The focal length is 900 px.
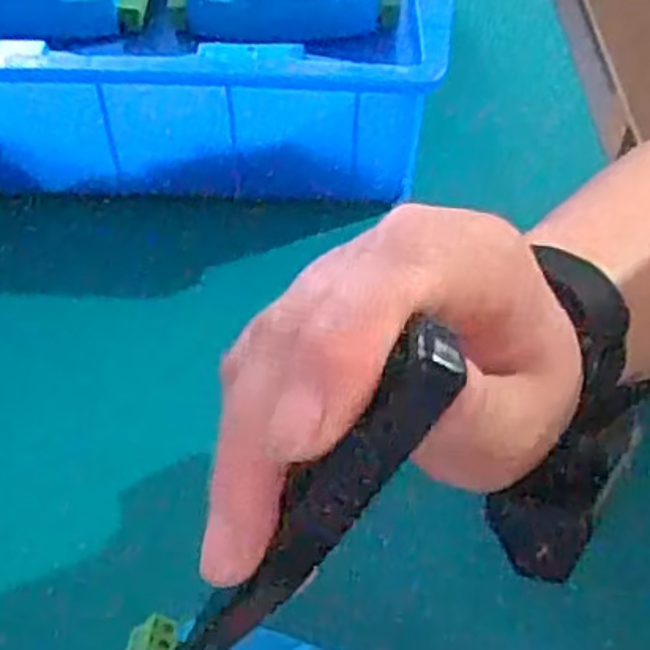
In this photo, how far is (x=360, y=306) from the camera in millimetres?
165

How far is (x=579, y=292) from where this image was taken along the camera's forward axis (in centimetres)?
28.3

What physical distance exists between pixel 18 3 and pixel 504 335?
1.251ft

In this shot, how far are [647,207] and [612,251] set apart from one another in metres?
0.042

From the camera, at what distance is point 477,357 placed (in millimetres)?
213

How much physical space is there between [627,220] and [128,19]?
0.297 m

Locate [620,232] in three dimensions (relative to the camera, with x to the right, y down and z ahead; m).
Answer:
(0.107, -0.034, 0.329)

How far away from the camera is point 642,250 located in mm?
319

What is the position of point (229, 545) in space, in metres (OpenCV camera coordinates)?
(-0.019, 0.043, 0.177)

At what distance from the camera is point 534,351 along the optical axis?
8.52 inches

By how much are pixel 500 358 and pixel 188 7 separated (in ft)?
1.141

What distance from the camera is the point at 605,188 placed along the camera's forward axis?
36.6 cm

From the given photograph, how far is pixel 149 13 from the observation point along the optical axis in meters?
0.497

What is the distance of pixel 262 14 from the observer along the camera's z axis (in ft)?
1.599

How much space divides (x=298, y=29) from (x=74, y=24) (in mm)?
122

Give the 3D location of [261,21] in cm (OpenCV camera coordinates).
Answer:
(-3.5, -16.6, 49.0)

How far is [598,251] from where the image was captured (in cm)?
31.3

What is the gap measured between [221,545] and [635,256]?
20.1 centimetres
